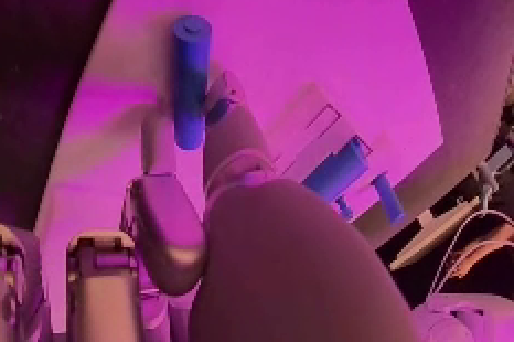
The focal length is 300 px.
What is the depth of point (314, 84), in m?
0.156
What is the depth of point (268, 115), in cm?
16.1
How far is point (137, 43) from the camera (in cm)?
10.3
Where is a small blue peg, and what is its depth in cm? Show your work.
Position in the image: (190, 78)
Endpoints: (187, 148), (192, 16)
Apparent span = √((192 - 187)² + (148 - 16)²) = 132 px
Physical span ≈ 4.9 cm
Distance = focal length · physical span / apparent span = 300 · 4.9 / 132 = 11.1 cm
